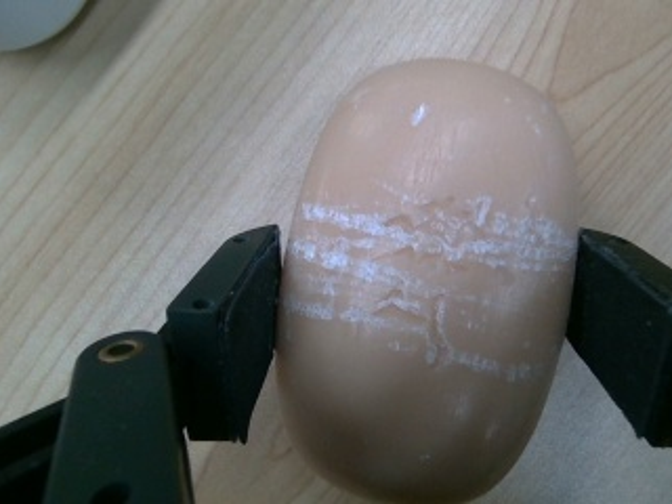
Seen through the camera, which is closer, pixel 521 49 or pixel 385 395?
pixel 385 395

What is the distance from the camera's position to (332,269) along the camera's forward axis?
0.080 meters

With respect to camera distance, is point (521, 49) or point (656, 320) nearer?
point (656, 320)

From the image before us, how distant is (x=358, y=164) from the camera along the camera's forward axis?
81 millimetres

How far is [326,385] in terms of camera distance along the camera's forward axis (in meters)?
0.080

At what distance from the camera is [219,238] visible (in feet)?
0.380

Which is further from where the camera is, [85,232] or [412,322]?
[85,232]

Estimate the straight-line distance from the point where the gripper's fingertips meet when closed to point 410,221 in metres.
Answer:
0.035

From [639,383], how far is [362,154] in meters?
0.059

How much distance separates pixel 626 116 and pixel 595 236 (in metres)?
0.042

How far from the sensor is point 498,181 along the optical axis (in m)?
0.077

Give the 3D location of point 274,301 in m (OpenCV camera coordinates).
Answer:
(-0.012, 0.009, 0.089)

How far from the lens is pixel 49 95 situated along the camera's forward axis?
123 millimetres

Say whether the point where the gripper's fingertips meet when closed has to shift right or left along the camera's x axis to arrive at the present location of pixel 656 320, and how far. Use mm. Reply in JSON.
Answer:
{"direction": "right", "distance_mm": 27}

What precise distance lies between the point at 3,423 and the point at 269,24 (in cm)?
12.1

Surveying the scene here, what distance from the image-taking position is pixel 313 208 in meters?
0.083

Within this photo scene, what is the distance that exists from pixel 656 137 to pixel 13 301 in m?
0.166

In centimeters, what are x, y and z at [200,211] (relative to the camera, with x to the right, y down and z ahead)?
(-3.3, -1.0, 11.7)

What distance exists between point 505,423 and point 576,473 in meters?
0.046

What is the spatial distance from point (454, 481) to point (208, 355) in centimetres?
4.7

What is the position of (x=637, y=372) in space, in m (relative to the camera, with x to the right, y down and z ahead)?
(0.047, 0.019, 0.067)

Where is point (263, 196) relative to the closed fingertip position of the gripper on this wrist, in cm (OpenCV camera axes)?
(-3.7, -1.6, 0.4)

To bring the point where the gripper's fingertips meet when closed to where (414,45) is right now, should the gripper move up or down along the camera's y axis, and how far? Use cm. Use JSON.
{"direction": "up", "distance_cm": 5.3}

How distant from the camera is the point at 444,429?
75mm

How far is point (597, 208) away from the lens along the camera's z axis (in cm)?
10.5
